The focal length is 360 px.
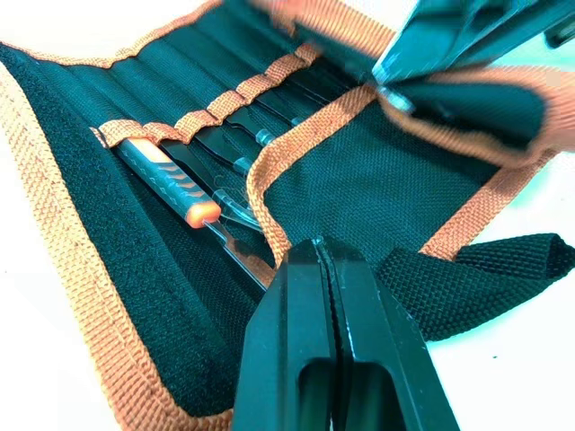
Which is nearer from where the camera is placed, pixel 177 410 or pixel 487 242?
pixel 177 410

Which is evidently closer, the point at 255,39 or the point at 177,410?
the point at 177,410

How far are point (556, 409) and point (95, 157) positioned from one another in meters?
0.143

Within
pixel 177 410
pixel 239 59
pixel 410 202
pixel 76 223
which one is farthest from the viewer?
pixel 239 59

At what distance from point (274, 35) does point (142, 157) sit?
0.274 ft

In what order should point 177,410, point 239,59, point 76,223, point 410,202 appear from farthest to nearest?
point 239,59, point 410,202, point 76,223, point 177,410

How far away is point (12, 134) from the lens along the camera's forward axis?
4.05 inches

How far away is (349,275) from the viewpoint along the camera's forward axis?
0.073m

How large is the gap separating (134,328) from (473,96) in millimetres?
115

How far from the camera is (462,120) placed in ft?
0.374

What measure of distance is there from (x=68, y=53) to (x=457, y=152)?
6.95 inches

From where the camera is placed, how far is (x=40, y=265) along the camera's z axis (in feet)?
0.334

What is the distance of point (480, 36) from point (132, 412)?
0.134m

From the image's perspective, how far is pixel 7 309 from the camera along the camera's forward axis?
9.6 cm

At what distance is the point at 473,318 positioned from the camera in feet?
0.300

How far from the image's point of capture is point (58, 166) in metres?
0.101

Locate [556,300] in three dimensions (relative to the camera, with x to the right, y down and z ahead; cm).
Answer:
(7.6, 2.4, 9.7)

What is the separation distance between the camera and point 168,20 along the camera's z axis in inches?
6.93

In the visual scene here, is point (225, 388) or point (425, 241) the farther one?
point (425, 241)

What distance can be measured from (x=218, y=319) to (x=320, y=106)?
8.5 centimetres

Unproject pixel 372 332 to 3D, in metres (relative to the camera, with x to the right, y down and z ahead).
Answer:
(0.015, 0.021, 0.061)

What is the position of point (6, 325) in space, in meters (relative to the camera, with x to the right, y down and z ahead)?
(-0.075, 0.030, 0.093)

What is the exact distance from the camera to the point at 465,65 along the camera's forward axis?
109 millimetres
